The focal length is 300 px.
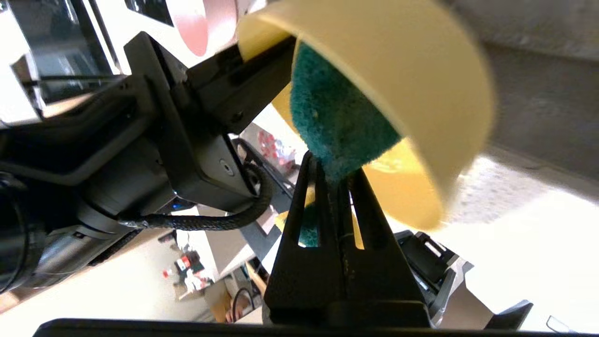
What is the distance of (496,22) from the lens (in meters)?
0.337

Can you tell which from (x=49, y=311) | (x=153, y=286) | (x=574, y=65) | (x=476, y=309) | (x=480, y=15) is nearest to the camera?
(x=574, y=65)

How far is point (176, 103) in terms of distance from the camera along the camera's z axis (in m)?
0.151

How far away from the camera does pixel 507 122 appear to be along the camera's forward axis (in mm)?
237

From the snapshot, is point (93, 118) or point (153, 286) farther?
point (153, 286)

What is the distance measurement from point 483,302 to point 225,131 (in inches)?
46.76

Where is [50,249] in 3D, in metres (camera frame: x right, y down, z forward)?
(-0.132, 0.044, 0.159)

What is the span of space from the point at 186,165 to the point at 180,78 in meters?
0.072

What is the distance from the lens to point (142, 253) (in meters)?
3.498

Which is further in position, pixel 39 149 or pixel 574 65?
pixel 574 65

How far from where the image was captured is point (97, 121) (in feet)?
0.466

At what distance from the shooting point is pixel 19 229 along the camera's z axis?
13.8 cm

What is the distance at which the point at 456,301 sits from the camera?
109.8cm

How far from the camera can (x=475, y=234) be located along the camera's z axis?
233 millimetres

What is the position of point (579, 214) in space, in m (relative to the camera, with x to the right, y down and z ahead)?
(0.163, 0.027, 0.171)

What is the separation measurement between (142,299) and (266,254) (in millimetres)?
3841

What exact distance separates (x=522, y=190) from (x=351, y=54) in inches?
6.69

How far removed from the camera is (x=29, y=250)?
0.146 metres

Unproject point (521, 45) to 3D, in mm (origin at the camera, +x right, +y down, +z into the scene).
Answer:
(243, -134, 323)

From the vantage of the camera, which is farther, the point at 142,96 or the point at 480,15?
the point at 480,15

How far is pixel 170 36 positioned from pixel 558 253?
0.630m

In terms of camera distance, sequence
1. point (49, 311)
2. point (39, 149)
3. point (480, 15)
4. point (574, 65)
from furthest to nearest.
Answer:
point (49, 311), point (480, 15), point (574, 65), point (39, 149)

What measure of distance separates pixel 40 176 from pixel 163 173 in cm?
5.3
